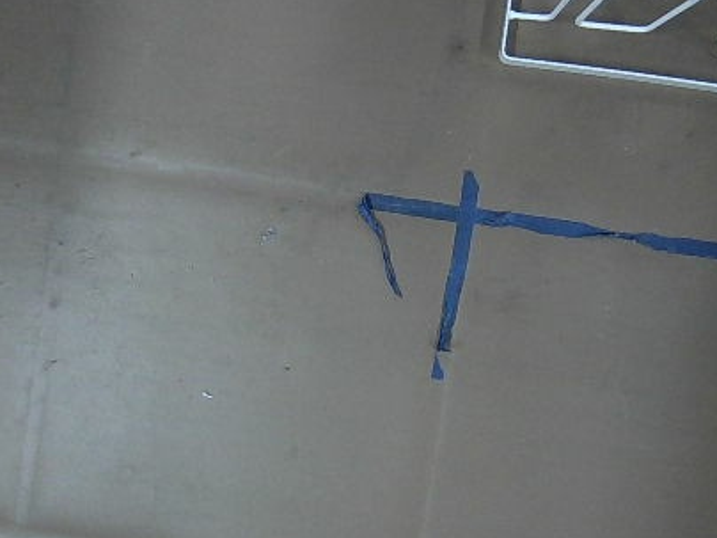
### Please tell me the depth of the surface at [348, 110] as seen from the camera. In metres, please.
The depth is 0.502 metres.

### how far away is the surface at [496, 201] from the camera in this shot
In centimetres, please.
Somewhere near 50.1 centimetres.

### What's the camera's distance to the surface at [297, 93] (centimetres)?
Looks like 50.3 centimetres.

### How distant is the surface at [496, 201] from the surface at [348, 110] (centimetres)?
They're about 10.5 centimetres apart.

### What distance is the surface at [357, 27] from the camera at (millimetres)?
The depth is 500 millimetres.

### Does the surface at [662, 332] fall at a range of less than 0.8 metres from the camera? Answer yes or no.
yes

